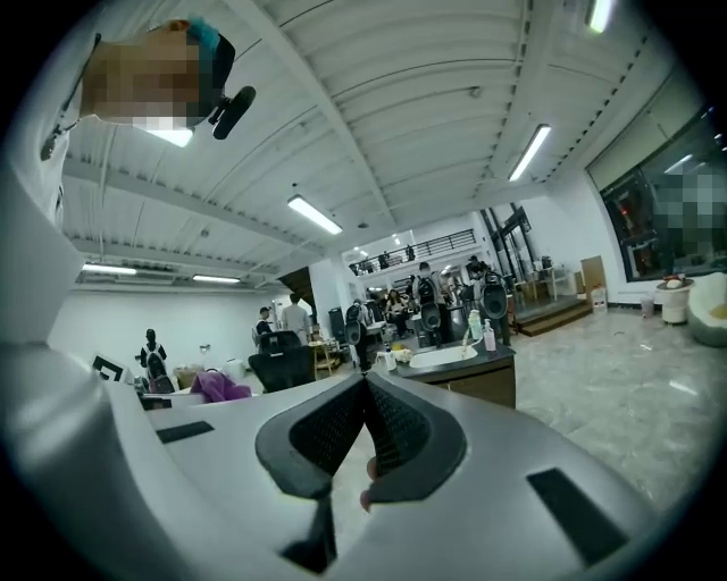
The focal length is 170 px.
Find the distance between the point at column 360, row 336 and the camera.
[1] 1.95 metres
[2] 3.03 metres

[2] 3.03 metres

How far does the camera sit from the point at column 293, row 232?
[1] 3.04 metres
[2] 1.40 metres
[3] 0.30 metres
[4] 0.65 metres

[1] 3.04 metres

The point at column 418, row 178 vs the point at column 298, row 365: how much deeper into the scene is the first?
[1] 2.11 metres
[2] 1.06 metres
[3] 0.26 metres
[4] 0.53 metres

[2] 1.06 metres

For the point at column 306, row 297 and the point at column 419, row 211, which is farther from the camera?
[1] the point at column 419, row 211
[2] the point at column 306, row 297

[2] the point at column 306, row 297

